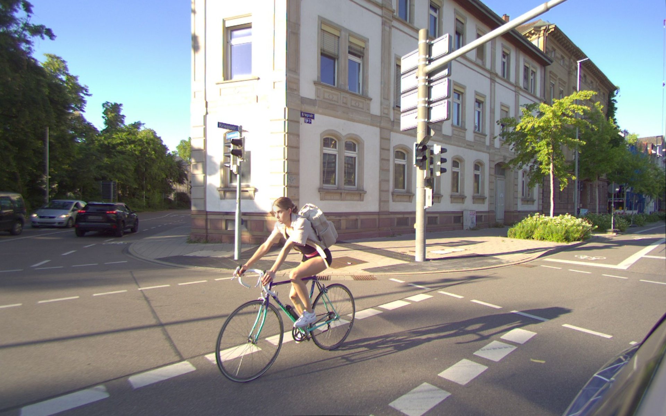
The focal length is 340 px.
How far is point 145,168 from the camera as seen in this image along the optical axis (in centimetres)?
4883

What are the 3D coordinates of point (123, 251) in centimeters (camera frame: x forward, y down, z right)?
(1095, 147, -651)

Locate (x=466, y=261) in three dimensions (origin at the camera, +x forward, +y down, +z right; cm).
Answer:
(942, 151, 378)

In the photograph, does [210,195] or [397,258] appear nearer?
[397,258]

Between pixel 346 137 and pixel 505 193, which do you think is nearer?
pixel 346 137

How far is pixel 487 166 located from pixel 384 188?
9.70 metres

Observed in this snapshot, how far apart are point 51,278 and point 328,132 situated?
893cm

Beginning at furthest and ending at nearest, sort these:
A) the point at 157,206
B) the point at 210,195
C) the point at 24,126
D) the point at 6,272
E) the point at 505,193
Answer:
the point at 157,206 > the point at 24,126 > the point at 505,193 > the point at 210,195 > the point at 6,272

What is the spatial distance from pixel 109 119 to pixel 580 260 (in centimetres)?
7412

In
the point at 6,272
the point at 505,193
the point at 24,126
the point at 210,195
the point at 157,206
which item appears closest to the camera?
the point at 6,272

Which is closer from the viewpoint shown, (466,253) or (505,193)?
(466,253)

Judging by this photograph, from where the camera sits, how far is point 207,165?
1241 centimetres

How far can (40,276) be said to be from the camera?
705 cm

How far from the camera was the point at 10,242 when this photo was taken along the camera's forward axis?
12102 mm

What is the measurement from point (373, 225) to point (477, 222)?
331 inches

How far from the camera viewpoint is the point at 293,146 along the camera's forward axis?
1151 centimetres

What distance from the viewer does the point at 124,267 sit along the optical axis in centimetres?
831

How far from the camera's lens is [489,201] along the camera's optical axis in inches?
826

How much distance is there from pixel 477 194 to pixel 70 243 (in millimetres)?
19908

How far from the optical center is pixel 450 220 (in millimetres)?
18102

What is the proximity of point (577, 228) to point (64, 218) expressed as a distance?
25587 mm

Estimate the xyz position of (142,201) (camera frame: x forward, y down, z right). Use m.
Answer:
(50.85, -0.30, -27.52)

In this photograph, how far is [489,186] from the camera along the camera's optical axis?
68.6ft
